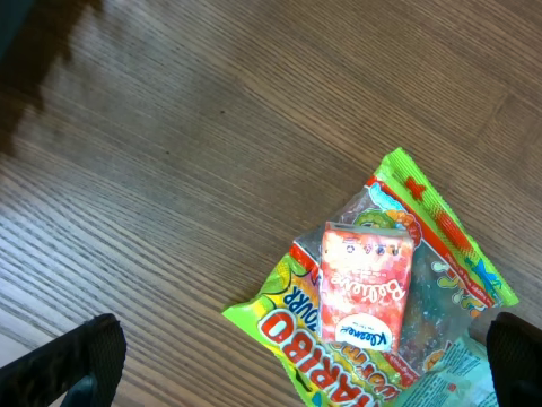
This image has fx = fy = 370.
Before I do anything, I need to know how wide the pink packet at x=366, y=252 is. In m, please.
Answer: 0.050 meters
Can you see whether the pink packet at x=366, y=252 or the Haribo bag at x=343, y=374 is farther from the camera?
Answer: The Haribo bag
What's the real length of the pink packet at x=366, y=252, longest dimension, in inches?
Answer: 2.8 inches
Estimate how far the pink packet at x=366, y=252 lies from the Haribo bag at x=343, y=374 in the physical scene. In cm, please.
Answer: 9.8 centimeters
